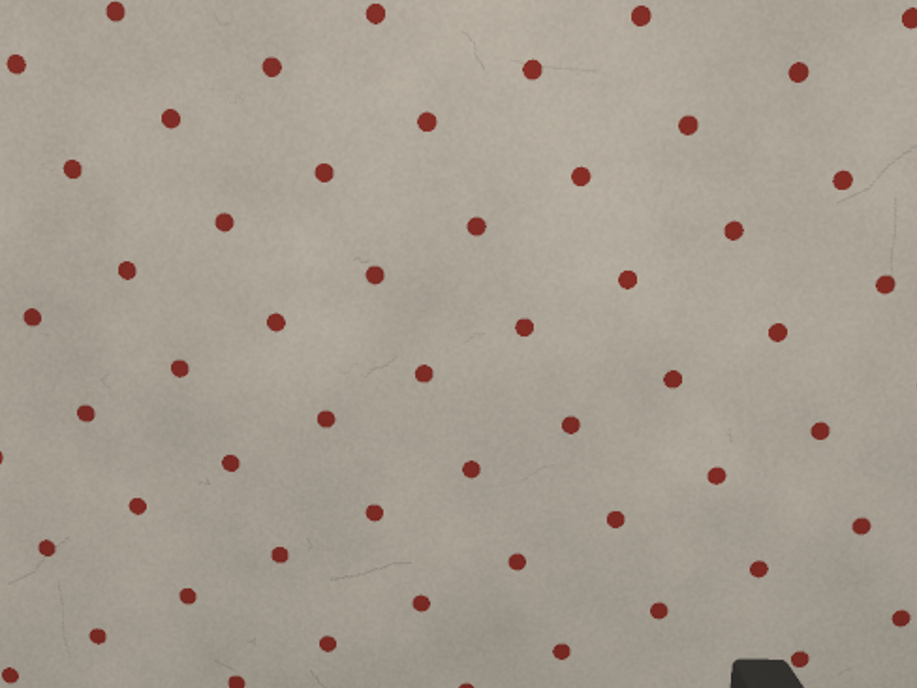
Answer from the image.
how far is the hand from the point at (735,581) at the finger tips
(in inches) 3.2
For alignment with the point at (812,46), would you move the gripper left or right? right
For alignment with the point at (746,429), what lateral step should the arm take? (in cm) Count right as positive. 6.4
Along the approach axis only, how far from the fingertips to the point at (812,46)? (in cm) 4.9
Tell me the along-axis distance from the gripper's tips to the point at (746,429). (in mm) 51
